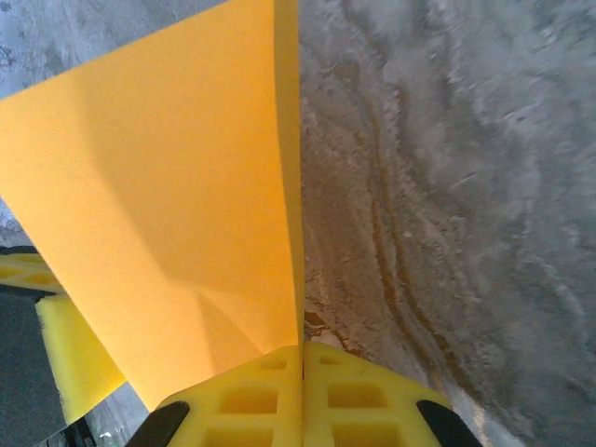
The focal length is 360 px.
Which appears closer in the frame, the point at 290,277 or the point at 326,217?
the point at 290,277

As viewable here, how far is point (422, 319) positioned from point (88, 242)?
0.292ft

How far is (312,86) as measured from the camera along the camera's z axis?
11.5cm

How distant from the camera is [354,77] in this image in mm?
104

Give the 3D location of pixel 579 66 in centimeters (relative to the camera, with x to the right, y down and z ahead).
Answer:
(5.3, -3.0, 6.8)

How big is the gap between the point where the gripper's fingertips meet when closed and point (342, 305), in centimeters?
2.8

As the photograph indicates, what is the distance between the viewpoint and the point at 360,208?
10.7 cm

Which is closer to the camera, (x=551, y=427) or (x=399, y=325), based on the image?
(x=551, y=427)

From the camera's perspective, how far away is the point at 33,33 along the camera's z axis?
0.396 meters

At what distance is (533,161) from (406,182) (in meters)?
0.029

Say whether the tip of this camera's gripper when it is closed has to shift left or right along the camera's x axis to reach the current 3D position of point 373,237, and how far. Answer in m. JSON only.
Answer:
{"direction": "right", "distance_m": 0.020}

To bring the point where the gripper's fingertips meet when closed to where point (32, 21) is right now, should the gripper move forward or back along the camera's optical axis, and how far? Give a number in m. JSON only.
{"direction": "forward", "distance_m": 0.301}

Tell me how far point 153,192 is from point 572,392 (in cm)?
10.1

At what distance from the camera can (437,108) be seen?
0.088 metres

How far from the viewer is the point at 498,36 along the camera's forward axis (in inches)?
3.02

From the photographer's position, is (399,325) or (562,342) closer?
(562,342)

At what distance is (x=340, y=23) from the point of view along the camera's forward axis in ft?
0.345

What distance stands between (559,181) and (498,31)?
0.034 meters

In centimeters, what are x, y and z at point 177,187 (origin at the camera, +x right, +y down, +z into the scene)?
(-2.9, -0.9, 8.6)

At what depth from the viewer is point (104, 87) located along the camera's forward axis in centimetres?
7.9

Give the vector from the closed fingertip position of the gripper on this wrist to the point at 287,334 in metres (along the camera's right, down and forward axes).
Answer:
(-0.004, -0.006, 0.004)

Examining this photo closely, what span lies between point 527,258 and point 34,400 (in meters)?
0.126

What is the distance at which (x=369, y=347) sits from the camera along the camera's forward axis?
0.110 meters

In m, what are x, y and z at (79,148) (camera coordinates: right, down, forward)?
(-0.052, -0.018, 0.085)
